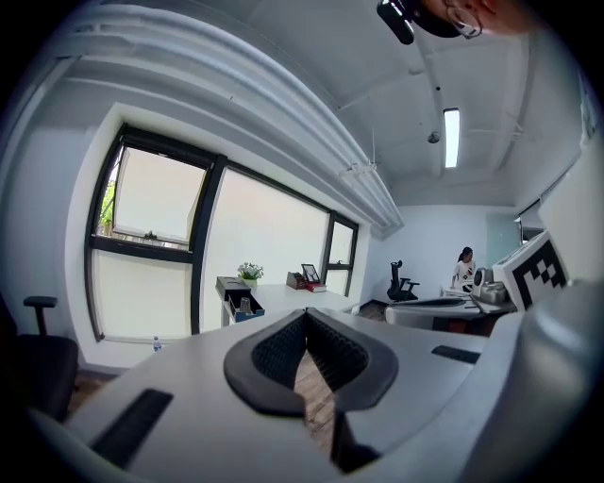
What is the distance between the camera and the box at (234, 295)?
0.70 meters
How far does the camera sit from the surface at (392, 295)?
2.49 meters
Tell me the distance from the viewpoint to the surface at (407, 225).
2.92 meters
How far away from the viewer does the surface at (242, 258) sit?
1.32 meters
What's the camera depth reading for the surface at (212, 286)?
1.13 meters
